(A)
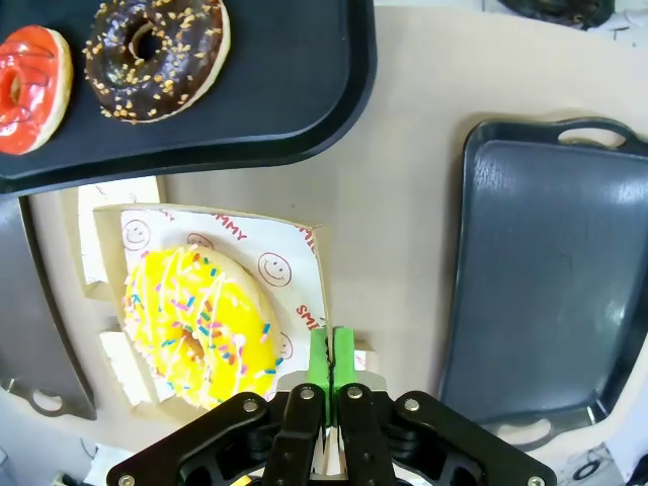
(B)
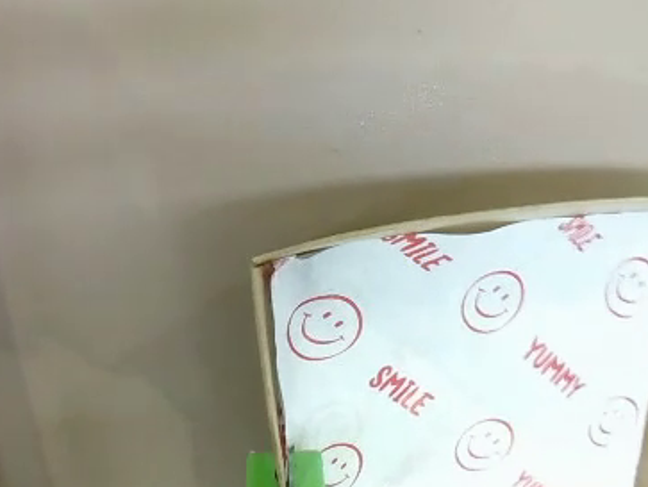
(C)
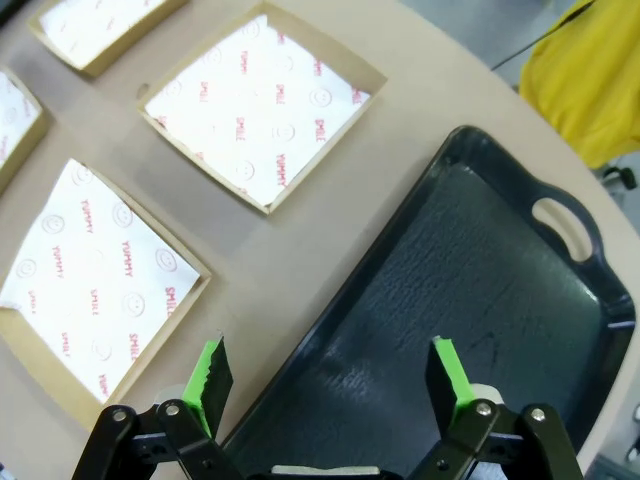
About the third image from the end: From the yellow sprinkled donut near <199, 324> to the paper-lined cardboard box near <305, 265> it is 0.06 m.
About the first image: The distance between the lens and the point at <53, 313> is 0.40 m.
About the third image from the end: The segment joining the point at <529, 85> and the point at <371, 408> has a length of 0.32 m.
